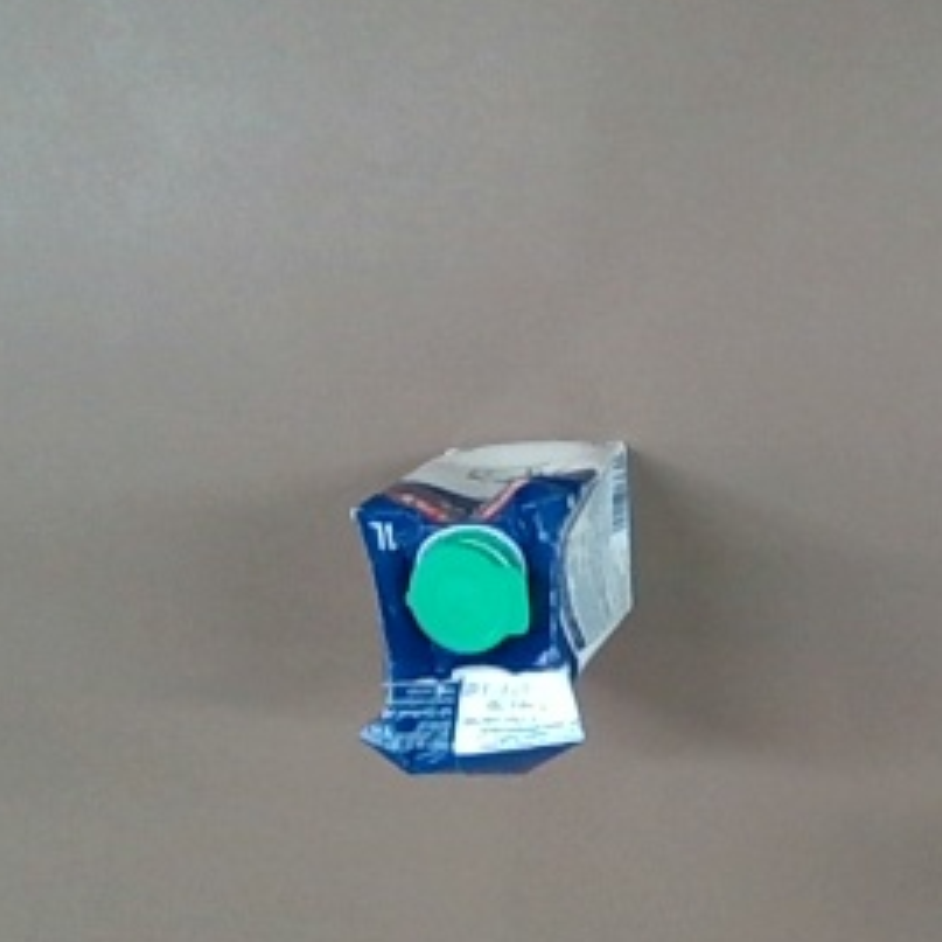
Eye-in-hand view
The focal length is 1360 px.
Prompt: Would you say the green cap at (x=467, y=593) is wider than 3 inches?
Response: No

